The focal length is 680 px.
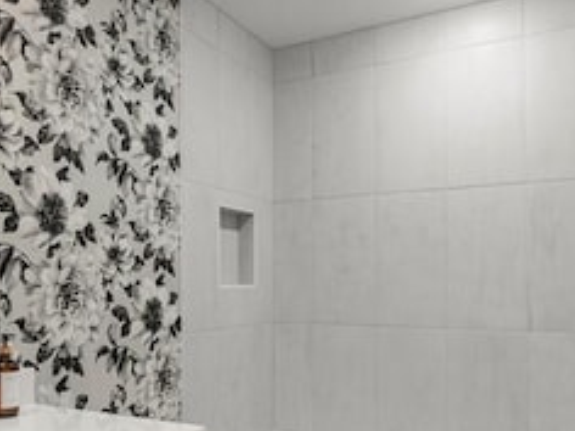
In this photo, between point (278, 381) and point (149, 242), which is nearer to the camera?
point (149, 242)

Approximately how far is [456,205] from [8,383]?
208 centimetres

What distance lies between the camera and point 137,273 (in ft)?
7.29

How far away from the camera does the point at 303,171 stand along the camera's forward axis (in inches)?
131

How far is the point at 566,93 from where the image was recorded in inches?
115

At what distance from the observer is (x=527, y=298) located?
9.61 ft

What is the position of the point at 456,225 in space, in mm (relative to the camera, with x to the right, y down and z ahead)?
(670, 46, 3033)

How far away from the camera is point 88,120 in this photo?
2.01 meters

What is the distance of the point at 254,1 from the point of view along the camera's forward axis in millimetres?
2850

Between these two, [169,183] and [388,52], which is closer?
[169,183]

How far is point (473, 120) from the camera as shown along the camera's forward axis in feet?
9.99

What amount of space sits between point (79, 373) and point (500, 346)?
1.78 m

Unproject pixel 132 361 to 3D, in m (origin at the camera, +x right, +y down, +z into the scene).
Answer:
(-0.52, 0.48, 2.16)

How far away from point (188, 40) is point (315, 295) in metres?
1.32

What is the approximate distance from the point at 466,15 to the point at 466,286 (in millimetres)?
1140

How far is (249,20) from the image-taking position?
3.06 meters

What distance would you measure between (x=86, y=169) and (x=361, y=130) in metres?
1.56

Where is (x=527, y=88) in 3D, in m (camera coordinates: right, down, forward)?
(0.92, -0.50, 2.98)

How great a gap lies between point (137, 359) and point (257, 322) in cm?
99

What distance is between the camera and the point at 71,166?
1922mm
